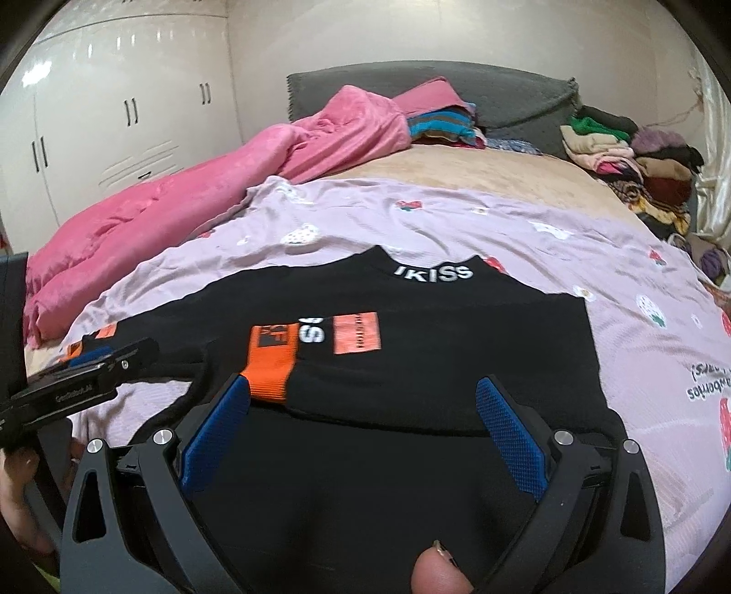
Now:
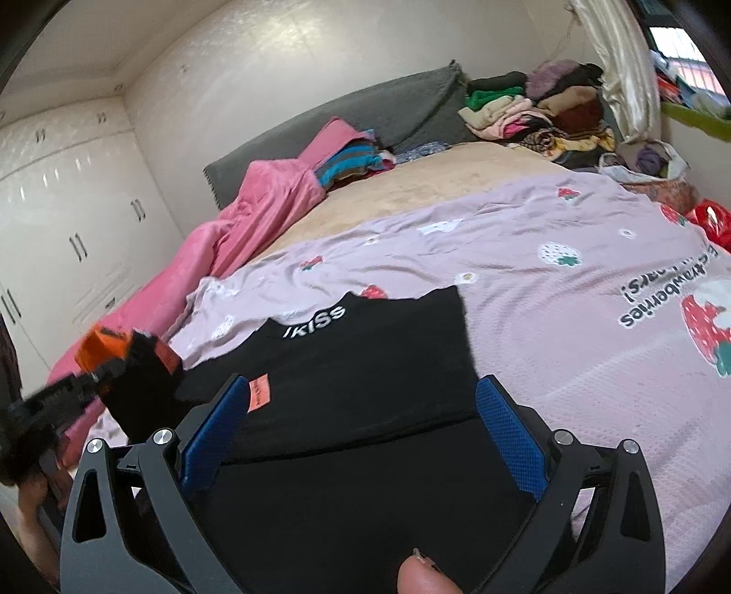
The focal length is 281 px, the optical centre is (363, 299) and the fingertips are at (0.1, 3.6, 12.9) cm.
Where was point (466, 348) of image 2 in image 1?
[596, 364]
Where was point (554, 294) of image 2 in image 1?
[650, 345]
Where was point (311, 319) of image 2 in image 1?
[434, 267]
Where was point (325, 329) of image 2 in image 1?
[448, 285]
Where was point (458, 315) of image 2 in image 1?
[587, 328]
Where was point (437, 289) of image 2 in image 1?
[567, 293]
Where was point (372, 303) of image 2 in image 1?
[501, 278]
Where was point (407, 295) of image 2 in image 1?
[532, 285]
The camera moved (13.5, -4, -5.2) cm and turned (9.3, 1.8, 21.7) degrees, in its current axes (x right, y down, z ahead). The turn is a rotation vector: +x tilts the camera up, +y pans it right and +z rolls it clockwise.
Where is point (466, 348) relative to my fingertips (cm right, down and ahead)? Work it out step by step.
Match in image 1: (596, 364)
Lens distortion: too large to triangulate
Depth by eye ~ 25.2 cm
Right of the camera ~ 9.9 cm
Down from the camera ~ 4.6 cm
From the fingertips = (right, down, depth) - fingertips = (9.9, 4.6, 25.2) - (0.1, 3.6, 12.9) = (9.8, 1.0, 12.3) cm
Between the fingers? no
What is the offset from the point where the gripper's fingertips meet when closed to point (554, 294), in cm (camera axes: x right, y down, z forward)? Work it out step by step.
Match in image 1: (650, 345)
Lens distortion: too large to triangulate
Depth by eye ~ 26.7 cm
Right of the camera ~ 22.0 cm
Down from the camera ~ -0.6 cm
From the fingertips = (right, down, depth) - fingertips = (22.0, -0.6, 26.7) - (0.1, 3.6, 12.9) = (21.9, -4.2, 13.8) cm
Between the fingers? no
